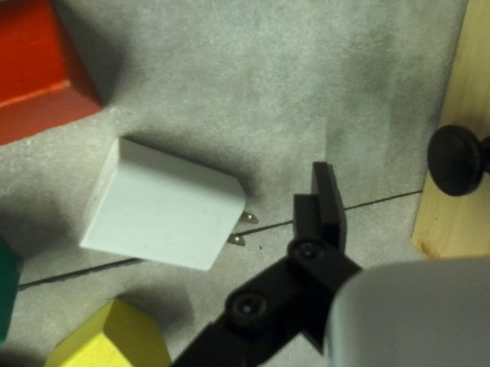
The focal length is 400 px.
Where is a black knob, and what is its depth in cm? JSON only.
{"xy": [455, 160], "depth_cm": 17.8}
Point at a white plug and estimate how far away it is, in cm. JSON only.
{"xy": [162, 206], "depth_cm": 14.8}
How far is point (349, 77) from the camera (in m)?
0.18
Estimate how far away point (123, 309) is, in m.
0.19
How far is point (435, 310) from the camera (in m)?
0.07
